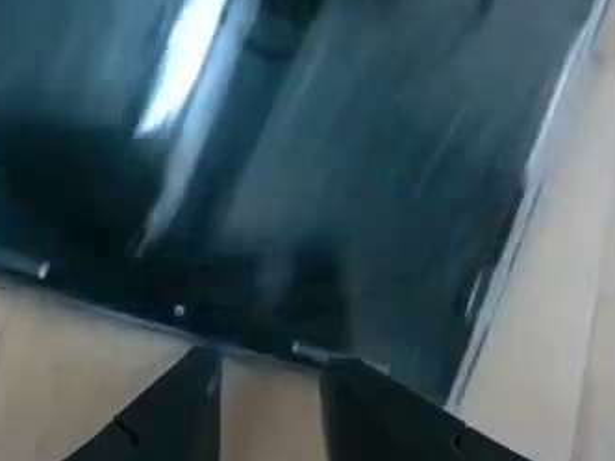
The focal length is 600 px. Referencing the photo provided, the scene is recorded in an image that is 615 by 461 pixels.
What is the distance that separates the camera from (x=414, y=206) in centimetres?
13.2

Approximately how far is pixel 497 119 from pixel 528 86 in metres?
0.011

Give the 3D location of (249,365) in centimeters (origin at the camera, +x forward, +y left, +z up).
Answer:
(10.8, 1.1, -2.5)

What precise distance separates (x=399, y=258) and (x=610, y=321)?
57mm

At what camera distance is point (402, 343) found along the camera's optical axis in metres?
0.126

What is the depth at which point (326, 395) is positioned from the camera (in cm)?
9.9

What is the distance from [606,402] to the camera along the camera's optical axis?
0.150 m

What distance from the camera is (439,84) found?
5.41 inches

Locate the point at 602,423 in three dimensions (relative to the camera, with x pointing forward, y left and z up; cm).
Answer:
(15.0, -6.9, -4.6)

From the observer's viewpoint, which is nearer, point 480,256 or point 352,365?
point 352,365

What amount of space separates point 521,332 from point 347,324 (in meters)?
0.042

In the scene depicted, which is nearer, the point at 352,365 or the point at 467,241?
the point at 352,365

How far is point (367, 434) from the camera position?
8.1 cm

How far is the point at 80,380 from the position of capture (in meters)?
0.098

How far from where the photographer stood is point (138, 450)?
6.5cm
